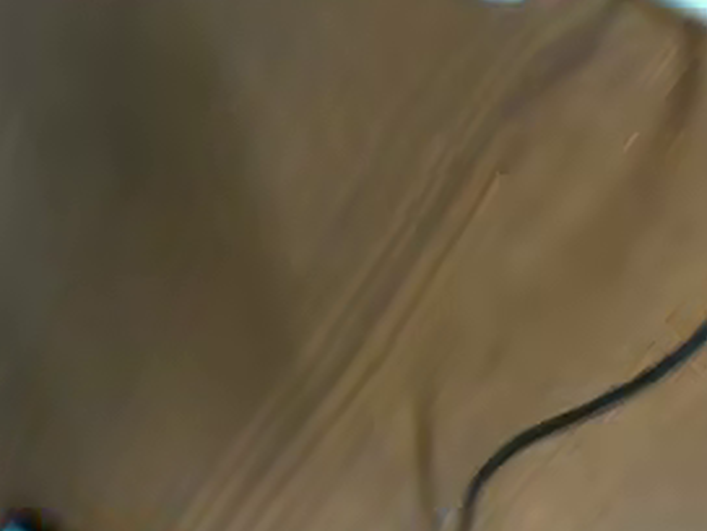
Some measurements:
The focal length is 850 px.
What's the distance from my viewpoint to the surface at (131, 347)? Roughly is fine. roughly 38 cm
The surface at (87, 206): less than 20 cm from camera? no
If I'm looking through this camera, how far away is the surface at (219, 449)? Roughly is fine. roughly 37 cm
Where along the depth axis is the surface at (243, 157), counting from the camera? Roughly is fine. roughly 33 cm
The surface at (658, 110) closer than the surface at (256, 193)? yes
What's the distance to the surface at (495, 264) from the camera position? Roughly is fine. roughly 29 cm
